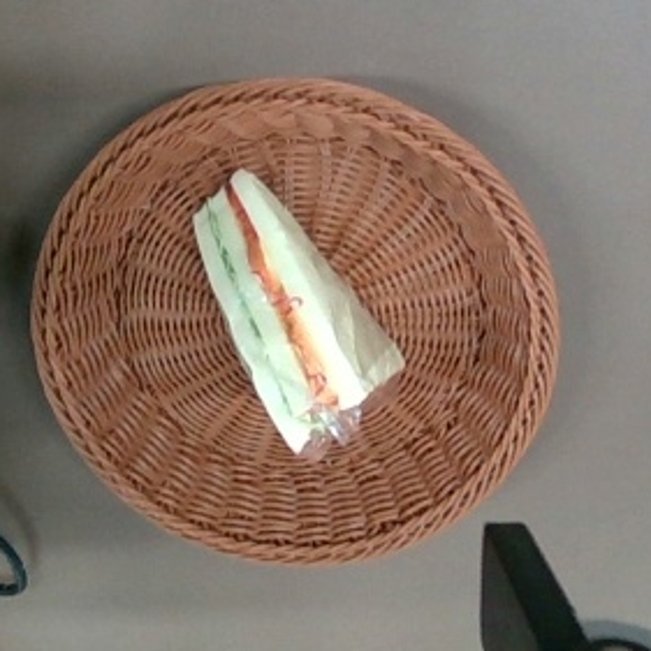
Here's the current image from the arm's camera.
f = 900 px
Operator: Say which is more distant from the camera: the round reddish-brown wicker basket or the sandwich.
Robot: The round reddish-brown wicker basket.
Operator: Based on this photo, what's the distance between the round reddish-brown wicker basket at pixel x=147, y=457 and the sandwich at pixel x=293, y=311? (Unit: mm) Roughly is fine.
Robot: 167 mm.
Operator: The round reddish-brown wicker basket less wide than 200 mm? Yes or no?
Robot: No.
